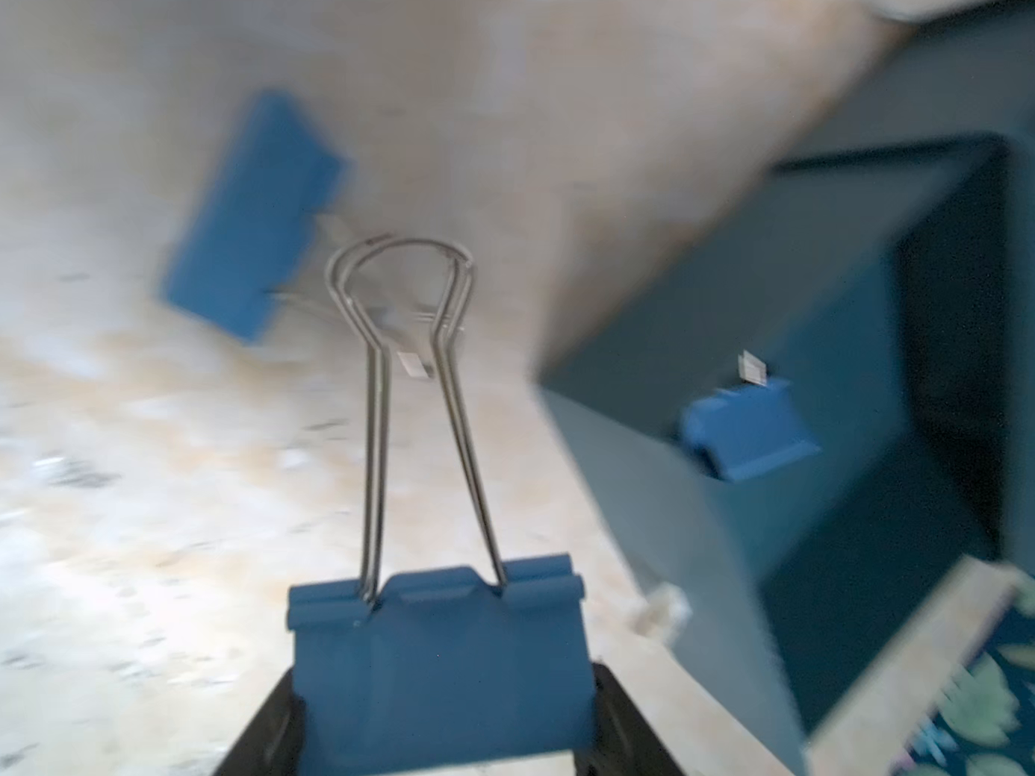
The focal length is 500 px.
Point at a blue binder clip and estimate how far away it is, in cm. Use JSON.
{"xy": [440, 667], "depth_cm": 8.2}
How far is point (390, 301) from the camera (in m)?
0.148
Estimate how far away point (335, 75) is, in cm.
12.8
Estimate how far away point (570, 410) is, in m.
0.164
